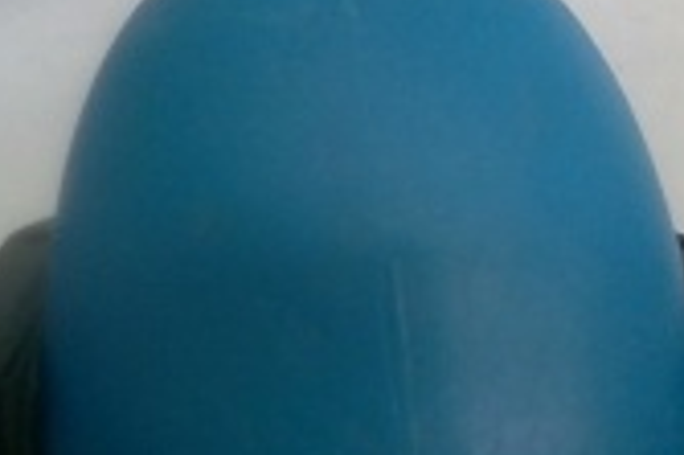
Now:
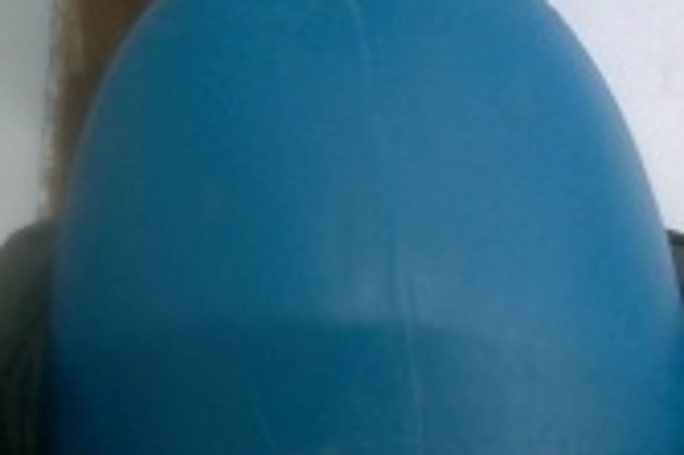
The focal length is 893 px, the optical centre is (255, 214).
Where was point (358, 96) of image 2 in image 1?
moved
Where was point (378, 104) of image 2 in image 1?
moved
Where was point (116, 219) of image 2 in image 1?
on the gripper
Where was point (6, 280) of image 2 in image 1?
on the gripper
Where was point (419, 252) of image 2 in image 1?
moved
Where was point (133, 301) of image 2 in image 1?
on the gripper
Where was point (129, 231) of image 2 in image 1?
on the gripper
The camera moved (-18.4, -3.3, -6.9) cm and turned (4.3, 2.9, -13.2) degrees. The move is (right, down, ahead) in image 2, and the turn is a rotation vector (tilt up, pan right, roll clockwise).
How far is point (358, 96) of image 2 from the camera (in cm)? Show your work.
Match in image 1: it moved, so can't triangulate
Estimated depth ≈ 7.6 cm
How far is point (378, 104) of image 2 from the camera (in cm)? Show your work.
Match in image 1: it moved, so can't triangulate
Estimated depth ≈ 7.6 cm
